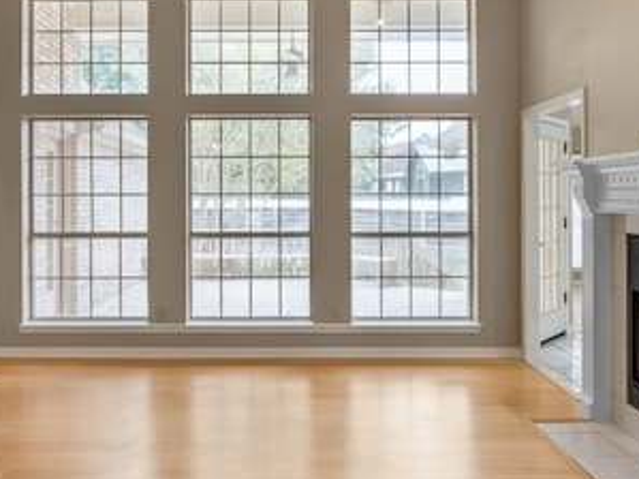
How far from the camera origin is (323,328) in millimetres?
5692

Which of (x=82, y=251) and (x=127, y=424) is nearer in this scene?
(x=127, y=424)

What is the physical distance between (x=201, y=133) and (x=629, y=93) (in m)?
3.34

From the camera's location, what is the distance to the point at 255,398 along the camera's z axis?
14.9ft

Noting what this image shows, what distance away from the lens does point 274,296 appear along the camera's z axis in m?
5.80

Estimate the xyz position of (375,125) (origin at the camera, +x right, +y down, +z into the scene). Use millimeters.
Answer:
(467, -990, 5719)

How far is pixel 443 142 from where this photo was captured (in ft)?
19.0

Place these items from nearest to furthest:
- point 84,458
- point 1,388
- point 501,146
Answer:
1. point 84,458
2. point 1,388
3. point 501,146

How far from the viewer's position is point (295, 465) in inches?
136

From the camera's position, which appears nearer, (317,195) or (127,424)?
(127,424)

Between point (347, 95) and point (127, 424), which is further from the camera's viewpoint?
point (347, 95)

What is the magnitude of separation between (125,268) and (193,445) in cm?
245

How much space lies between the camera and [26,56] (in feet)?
18.3

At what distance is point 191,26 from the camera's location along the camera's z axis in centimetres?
561

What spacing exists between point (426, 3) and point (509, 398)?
3288 millimetres

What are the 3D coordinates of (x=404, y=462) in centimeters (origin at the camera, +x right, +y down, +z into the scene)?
(42, 112, 350)

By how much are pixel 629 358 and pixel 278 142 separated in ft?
10.3

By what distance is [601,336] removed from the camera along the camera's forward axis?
4.15 metres

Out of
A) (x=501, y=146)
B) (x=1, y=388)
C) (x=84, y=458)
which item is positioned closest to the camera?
(x=84, y=458)

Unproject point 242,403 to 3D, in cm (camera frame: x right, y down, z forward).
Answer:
(-51, 106, 446)

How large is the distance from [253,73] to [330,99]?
71 cm

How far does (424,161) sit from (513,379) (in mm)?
1910

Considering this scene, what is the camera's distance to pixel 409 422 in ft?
13.5
